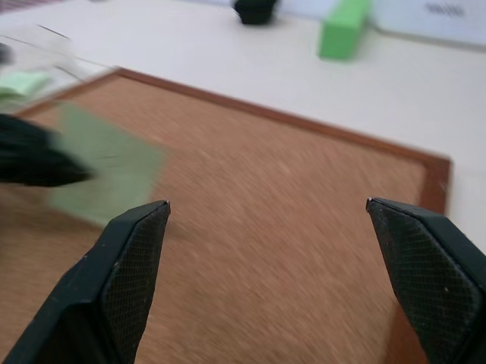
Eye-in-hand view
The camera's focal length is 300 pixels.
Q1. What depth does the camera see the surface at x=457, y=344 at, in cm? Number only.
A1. 6.1

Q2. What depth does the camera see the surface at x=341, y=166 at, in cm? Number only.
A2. 23.0

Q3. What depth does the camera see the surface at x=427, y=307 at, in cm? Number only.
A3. 7.0

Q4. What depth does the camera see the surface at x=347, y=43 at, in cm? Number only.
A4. 40.4

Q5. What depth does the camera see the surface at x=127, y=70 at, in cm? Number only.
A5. 36.3

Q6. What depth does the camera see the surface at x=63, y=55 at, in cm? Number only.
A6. 42.7

